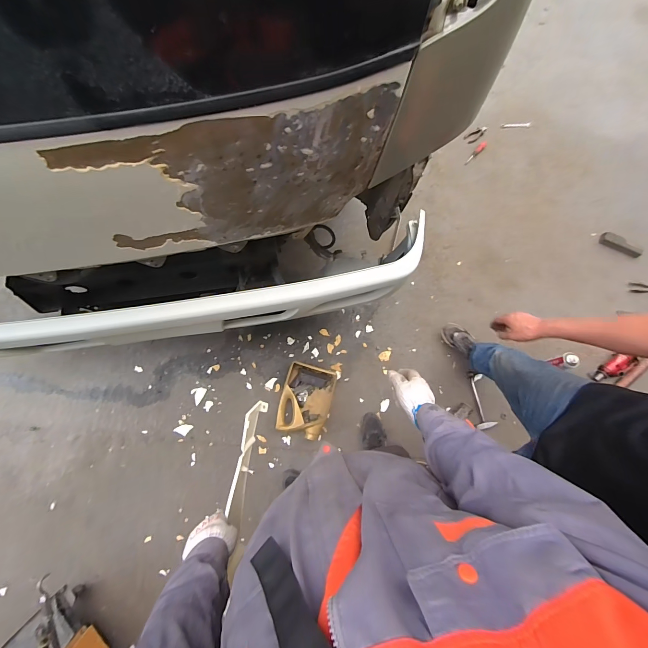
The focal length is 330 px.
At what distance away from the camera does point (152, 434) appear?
1.36m

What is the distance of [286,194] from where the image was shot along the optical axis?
22.30 inches

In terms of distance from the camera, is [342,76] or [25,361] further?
[25,361]

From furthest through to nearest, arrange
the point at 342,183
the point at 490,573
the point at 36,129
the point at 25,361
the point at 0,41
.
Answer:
the point at 25,361 → the point at 342,183 → the point at 36,129 → the point at 0,41 → the point at 490,573

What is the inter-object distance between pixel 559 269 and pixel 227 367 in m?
1.72

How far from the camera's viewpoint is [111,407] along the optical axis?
4.541ft

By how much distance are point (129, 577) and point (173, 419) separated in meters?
0.56

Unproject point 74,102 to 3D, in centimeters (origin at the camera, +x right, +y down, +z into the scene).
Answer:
(-28.9, -25.7, 37.7)

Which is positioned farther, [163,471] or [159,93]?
[163,471]

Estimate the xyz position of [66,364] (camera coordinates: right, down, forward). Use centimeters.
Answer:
(-113.1, 17.6, 143.2)

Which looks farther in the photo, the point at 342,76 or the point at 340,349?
the point at 340,349

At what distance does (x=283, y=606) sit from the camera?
0.918 feet

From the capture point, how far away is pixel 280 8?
35.6 centimetres

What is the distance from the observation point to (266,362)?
1.46 meters

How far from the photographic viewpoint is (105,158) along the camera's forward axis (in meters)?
0.44

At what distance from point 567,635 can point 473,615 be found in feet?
0.17

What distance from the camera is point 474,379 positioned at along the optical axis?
1482 mm

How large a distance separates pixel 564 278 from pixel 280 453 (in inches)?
64.35

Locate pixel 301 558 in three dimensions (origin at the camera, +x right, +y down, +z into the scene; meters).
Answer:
(-0.023, 0.234, 0.325)

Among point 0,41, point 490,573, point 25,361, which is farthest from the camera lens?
point 25,361

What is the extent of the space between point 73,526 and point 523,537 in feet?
5.15

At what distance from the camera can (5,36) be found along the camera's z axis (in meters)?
0.33

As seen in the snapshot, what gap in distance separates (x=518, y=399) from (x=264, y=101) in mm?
925
